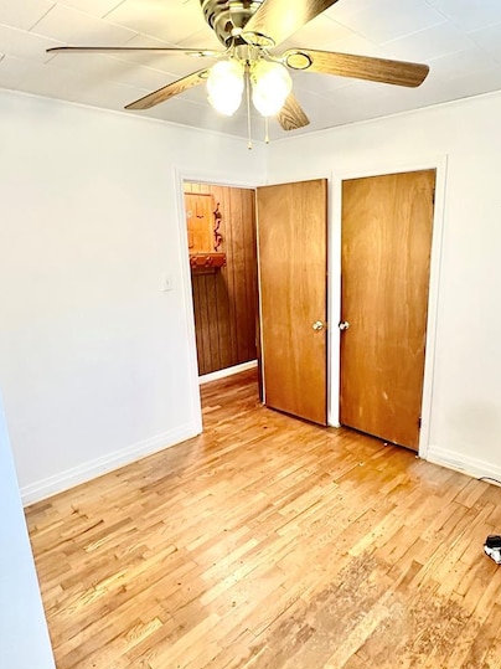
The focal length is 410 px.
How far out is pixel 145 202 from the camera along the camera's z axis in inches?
116

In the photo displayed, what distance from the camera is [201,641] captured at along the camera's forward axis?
168 centimetres

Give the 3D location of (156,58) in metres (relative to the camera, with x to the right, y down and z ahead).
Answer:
(-0.40, -1.22, 1.89)

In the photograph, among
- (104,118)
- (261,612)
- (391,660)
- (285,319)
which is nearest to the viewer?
(391,660)

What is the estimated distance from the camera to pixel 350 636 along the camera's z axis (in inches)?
63.7

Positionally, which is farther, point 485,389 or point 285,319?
point 285,319

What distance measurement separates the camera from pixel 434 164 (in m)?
2.50

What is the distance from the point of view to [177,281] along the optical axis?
3.20 meters

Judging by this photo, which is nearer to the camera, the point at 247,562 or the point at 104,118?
the point at 247,562

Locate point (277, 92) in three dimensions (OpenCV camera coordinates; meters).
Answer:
(0.10, -0.79, 1.34)

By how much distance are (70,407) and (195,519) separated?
1113mm

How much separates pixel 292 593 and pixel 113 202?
2515 millimetres

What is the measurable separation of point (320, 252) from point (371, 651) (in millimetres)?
2483

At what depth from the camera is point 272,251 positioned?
3.56 meters

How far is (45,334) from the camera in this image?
2669 millimetres

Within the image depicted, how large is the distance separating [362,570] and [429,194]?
2.25 meters

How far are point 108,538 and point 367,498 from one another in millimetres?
1512

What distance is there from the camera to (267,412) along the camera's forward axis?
3.86 metres

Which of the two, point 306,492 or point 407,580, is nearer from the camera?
point 407,580

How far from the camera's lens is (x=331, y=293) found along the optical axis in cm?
324

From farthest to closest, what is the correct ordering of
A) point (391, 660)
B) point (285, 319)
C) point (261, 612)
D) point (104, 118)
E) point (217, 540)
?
point (285, 319) > point (104, 118) > point (217, 540) > point (261, 612) > point (391, 660)

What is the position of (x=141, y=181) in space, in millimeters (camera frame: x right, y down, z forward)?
(-716, -1041, 2924)

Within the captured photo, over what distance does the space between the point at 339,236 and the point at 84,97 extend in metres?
1.84
